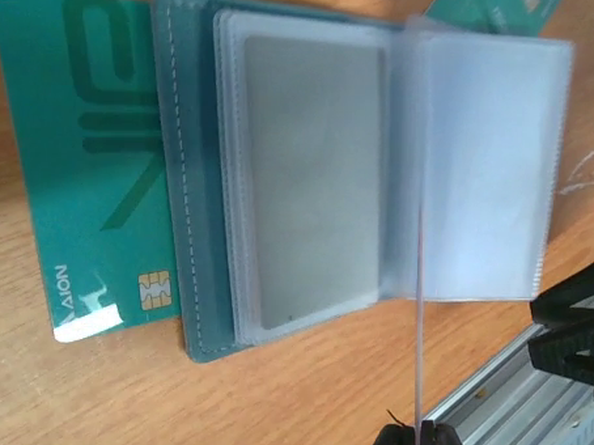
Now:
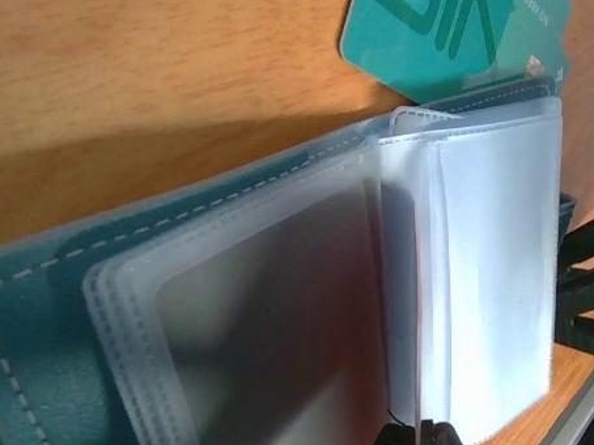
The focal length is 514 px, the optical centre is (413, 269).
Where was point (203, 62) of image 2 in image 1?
out of view
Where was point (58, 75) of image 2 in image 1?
out of view
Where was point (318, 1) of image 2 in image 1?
out of view
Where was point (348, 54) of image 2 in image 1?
out of view
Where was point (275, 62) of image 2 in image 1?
out of view
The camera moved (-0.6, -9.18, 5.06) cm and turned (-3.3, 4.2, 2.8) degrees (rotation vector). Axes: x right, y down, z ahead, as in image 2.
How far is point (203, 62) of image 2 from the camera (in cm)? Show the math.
Same point in image 1: out of view, so can't triangulate
Depth by eye: about 8.5 cm
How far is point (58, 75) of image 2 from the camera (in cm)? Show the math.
Same point in image 1: out of view, so can't triangulate
Depth by eye: about 7.0 cm
